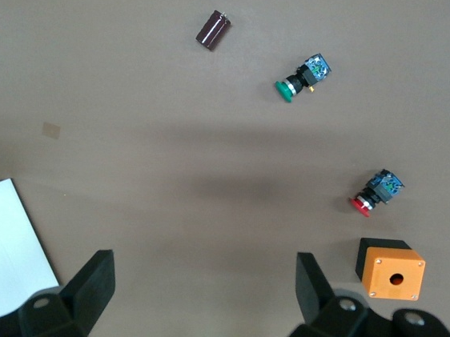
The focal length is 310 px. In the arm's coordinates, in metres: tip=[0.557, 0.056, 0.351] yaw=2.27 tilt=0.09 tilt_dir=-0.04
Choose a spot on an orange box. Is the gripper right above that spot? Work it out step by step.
Orange box: pixel (392, 269)
Going straight down, the gripper lands at: (232, 144)
Offset right in the image ≈ 0.249 m
Offset up in the image ≈ -0.189 m
Image right, in the arm's axes = (cos(yaw), sin(yaw)) = (cos(2.27), sin(2.27)) = (-0.644, 0.765)
Image up, in the arm's axes = (-sin(yaw), cos(yaw)) = (-0.765, -0.644)
Move = offset right × image right + offset up × image up = 0.249 × (-0.644, 0.765) + (-0.189) × (-0.765, -0.644) = (-0.016, 0.312) m
Goal = tip + move = (0.557, 0.056) + (-0.016, 0.312) = (0.541, 0.368) m
Distance to move = √((-0.016)² + 0.312²) = 0.312 m
Lined up (within 0.02 m)? 0.312 ≥ 0.02, so no
